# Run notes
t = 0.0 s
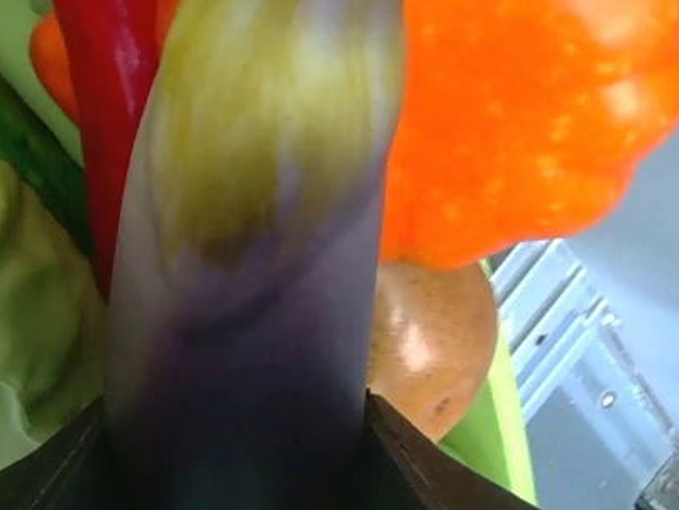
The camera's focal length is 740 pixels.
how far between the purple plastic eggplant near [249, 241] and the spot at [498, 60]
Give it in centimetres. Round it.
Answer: 4 cm.
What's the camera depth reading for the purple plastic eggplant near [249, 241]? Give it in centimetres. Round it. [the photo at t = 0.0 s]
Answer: 10 cm.
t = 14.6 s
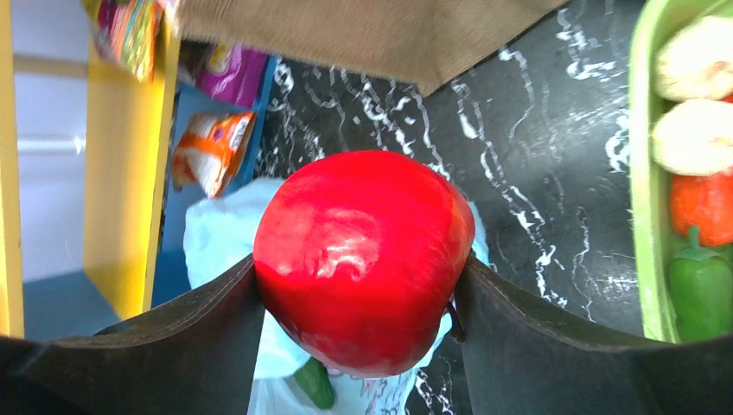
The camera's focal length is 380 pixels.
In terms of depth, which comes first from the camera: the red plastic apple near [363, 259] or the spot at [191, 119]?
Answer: The red plastic apple near [363, 259].
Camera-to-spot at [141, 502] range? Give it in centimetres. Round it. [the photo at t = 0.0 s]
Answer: 11 cm.
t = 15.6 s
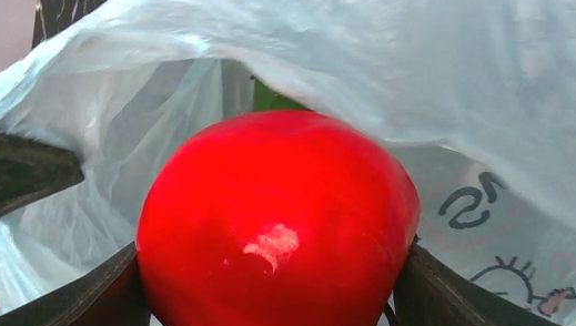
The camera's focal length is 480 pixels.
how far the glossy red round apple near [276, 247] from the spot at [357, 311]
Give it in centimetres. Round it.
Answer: 2 cm.
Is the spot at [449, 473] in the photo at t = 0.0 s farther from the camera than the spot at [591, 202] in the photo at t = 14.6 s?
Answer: No.
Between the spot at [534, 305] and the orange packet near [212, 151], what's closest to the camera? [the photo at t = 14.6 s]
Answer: The spot at [534, 305].
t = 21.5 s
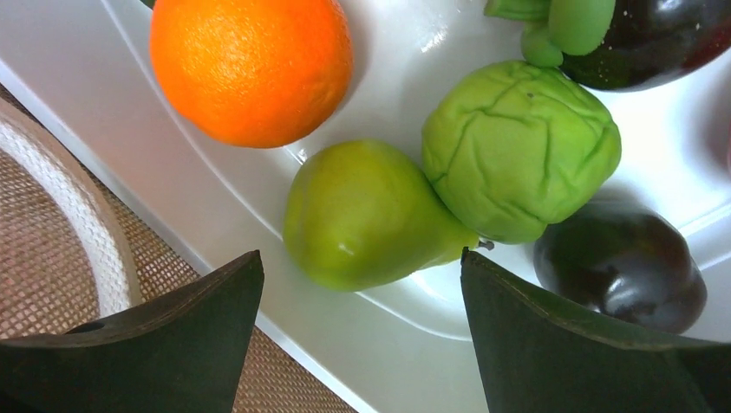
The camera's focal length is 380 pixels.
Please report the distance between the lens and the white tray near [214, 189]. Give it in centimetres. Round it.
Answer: 18 cm.
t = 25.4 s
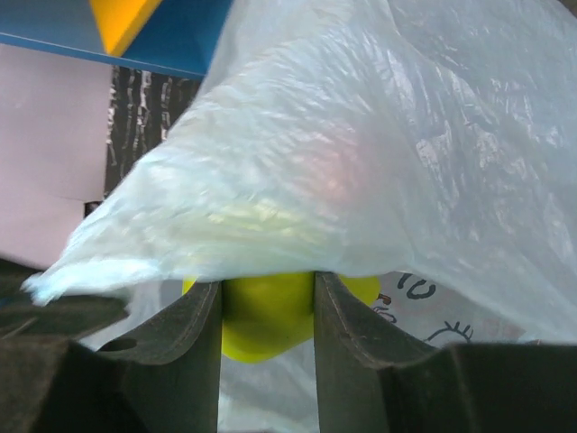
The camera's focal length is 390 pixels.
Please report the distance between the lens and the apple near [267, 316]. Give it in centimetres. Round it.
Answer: 12 cm.
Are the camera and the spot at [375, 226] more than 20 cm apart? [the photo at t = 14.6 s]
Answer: No.
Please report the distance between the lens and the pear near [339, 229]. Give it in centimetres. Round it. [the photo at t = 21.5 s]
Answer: 15 cm.
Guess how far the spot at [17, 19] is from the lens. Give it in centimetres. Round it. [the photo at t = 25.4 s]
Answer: 32 cm.
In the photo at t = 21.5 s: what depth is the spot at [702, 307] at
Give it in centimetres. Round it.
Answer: 15 cm.
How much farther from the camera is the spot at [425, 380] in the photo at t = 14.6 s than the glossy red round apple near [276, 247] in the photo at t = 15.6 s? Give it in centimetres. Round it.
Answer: 32 cm.
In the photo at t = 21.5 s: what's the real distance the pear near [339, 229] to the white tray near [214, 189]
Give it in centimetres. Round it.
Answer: 7 cm.
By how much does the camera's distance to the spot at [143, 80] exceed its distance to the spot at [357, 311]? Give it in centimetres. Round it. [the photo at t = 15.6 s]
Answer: 6 cm.
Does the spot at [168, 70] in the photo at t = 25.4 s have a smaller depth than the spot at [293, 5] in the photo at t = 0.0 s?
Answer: No.
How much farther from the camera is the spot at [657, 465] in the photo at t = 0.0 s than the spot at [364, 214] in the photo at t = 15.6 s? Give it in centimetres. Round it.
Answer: 37 cm.
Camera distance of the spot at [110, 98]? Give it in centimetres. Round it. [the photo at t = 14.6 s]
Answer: 48 cm.
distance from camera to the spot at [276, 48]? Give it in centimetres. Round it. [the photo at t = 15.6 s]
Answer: 14 cm.
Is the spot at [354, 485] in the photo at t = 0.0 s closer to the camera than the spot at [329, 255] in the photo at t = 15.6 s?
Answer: No.
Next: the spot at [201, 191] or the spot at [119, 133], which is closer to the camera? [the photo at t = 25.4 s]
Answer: The spot at [201, 191].
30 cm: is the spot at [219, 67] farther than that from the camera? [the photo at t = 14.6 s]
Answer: Yes.
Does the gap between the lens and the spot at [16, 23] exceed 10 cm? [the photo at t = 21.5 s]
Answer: Yes.
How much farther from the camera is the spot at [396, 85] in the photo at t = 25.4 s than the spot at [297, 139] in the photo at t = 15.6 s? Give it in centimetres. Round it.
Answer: 5 cm.
